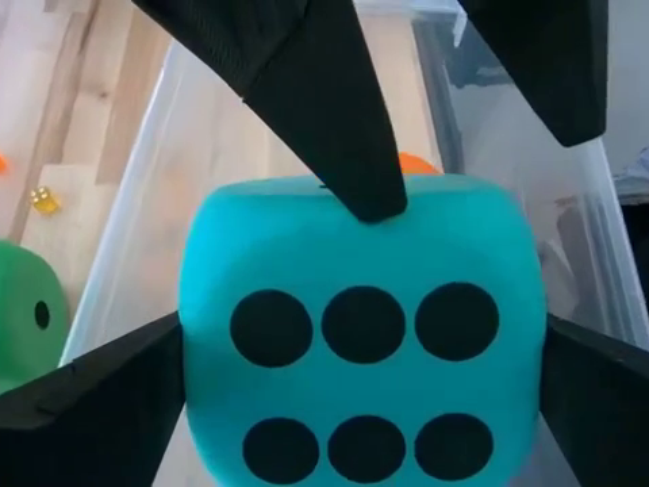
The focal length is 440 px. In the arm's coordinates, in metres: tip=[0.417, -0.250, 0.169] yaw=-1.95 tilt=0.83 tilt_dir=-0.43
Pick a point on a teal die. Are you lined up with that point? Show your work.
Teal die: at (364, 337)
Going straight down, the gripper lands at: (359, 323)
Offset right in the picture ≈ -0.002 m
Offset up in the picture ≈ -0.008 m
Picture right, in the arm's axes = (cos(yaw), sin(yaw)) = (cos(-1.95), sin(-1.95)) = (-0.370, -0.929)
Picture up, in the arm's axes = (-sin(yaw), cos(yaw)) = (0.929, -0.370)
Move = offset right × picture right + offset up × picture up = -0.002 × (-0.370, -0.929) + (-0.008) × (0.929, -0.370) = (-0.007, 0.005) m
Goal = tip + move = (0.417, -0.250) + (-0.007, 0.005) = (0.410, -0.245) m
Distance to move = √((-0.007)² + 0.005²) = 0.009 m
Lined up (within 0.02 m)? 0.009 < 0.02, so yes
